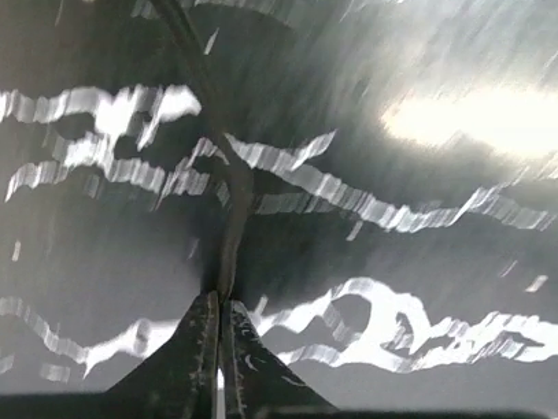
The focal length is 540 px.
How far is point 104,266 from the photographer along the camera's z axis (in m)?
0.14

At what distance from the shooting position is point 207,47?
0.12 m

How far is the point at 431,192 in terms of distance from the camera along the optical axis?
13.4 cm

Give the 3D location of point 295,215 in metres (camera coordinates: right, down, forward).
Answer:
(0.004, 0.002, 0.138)

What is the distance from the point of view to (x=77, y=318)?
0.15 metres

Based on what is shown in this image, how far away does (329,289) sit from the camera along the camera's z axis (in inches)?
5.74

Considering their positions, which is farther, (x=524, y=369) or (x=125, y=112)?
(x=524, y=369)

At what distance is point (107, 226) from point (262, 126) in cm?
5.0

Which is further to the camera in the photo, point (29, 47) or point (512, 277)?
point (512, 277)

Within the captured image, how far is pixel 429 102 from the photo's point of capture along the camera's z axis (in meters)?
0.12

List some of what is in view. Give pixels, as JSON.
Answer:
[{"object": "thin black lace", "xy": [236, 218]}]

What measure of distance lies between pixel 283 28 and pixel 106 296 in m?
0.09

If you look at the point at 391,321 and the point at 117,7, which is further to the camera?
the point at 391,321

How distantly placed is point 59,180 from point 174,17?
0.05 metres

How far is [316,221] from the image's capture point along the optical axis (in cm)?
13.8

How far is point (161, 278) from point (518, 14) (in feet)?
0.35

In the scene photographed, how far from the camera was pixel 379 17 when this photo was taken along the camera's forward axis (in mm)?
119

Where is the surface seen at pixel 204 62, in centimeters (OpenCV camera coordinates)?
(-1.7, -3.4, 12.3)
